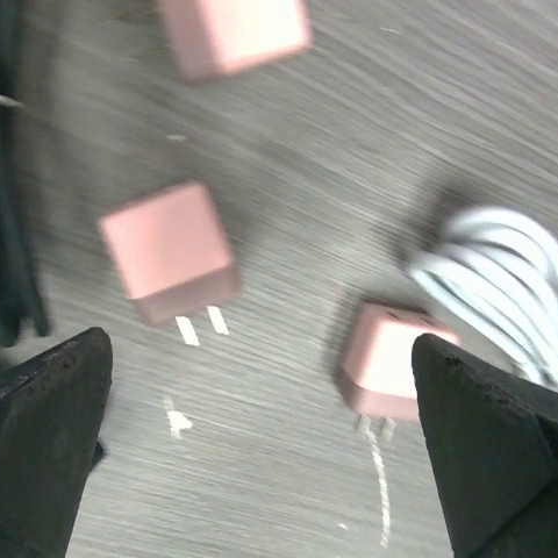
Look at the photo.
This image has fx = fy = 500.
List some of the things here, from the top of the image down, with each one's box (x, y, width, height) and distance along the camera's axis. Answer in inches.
pink power adapter: [158, 0, 154, 81], 6.5 in
pink power adapter: [99, 181, 143, 164], 7.2 in
pink power adapter: [338, 303, 121, 136], 8.5 in

